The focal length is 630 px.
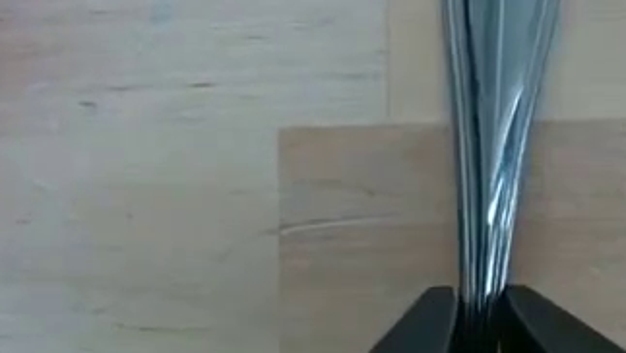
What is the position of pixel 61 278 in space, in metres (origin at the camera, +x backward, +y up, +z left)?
(-0.126, -0.019, 0.045)

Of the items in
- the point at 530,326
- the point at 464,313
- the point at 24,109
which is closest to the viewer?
the point at 530,326

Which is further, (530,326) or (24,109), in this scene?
(24,109)

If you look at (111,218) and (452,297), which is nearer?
(452,297)

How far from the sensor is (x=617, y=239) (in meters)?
0.103

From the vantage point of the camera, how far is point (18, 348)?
0.127m

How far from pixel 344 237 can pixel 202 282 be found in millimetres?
27

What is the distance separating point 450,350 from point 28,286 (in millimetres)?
84

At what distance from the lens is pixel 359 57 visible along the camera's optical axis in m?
0.115

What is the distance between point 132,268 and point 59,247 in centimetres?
1.5

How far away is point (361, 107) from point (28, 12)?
65 millimetres

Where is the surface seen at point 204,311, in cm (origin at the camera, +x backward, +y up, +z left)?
(-11.9, -2.4, 1.9)

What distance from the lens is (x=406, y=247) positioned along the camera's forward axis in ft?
0.364

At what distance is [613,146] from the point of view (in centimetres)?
10.4

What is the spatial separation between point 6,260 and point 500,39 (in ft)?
0.325

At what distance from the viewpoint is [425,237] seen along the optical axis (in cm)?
11.0

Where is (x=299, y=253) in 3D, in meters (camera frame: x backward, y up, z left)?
(-0.115, -0.014, 0.002)

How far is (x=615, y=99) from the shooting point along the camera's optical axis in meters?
0.104

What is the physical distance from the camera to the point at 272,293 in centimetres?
11.6

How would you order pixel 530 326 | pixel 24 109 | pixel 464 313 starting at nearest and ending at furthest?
pixel 530 326 < pixel 464 313 < pixel 24 109

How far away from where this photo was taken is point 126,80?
0.125 m

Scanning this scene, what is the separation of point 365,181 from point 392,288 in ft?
0.064
